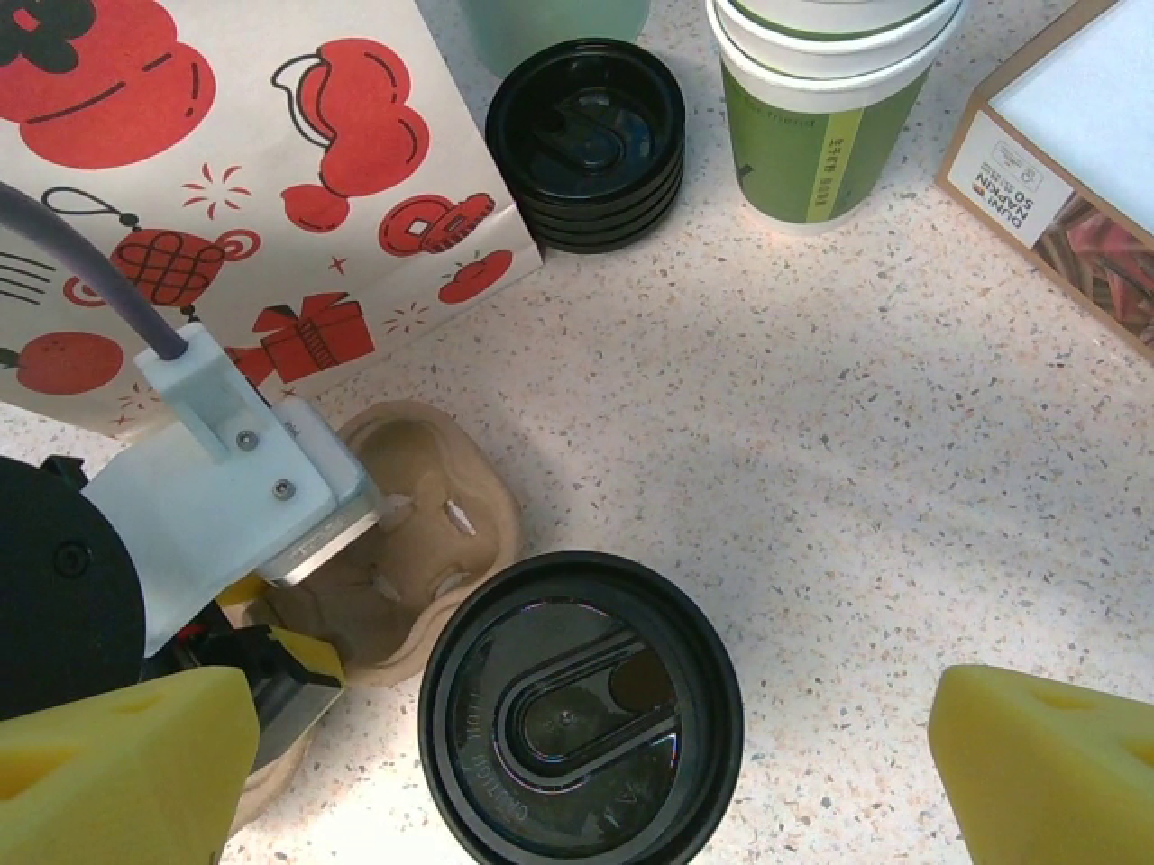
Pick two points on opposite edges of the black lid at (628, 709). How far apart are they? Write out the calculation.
Actual span ~ 8.5 cm
Opposite edges: (421, 709), (740, 709)
Apparent span = 740 - 421 = 319 px
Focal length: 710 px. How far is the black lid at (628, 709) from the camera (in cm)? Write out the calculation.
Depth = focal length * actual span / apparent span = 710 * 8.5 / 319 = 18.9 cm
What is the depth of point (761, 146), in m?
0.282
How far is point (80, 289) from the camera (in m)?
0.240
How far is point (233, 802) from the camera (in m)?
0.089
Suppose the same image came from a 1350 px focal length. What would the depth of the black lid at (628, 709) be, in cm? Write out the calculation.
Depth = focal length * actual span / apparent span = 1350 * 8.5 / 319 = 36.0 cm
